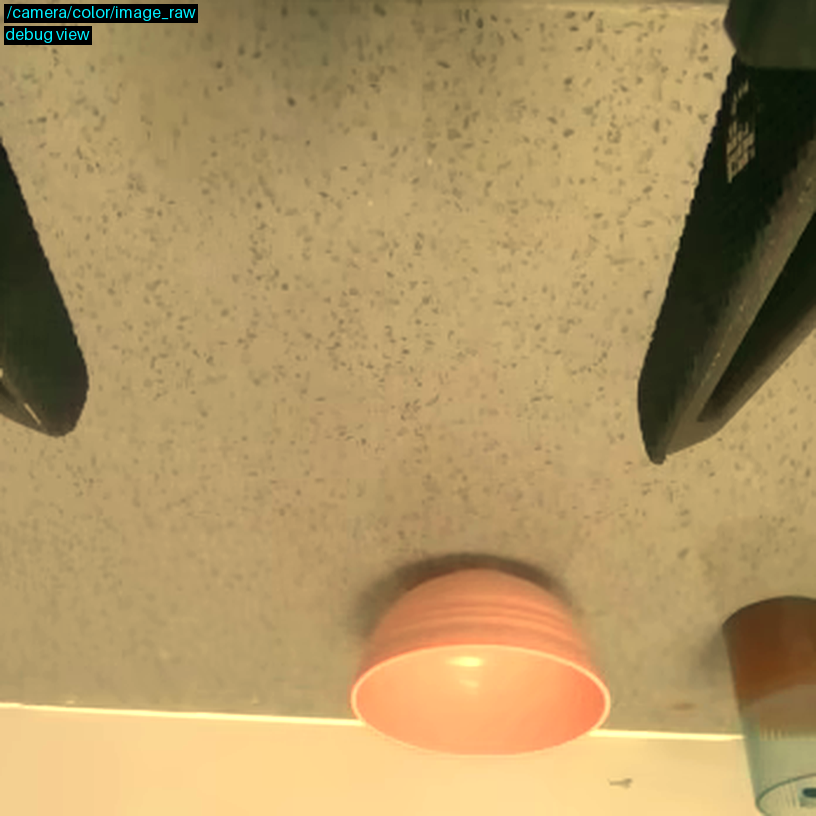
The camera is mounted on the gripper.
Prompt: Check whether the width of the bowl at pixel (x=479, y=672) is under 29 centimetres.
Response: Yes.

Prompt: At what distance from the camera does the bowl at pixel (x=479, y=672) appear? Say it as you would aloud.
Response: Fifty centimetres.

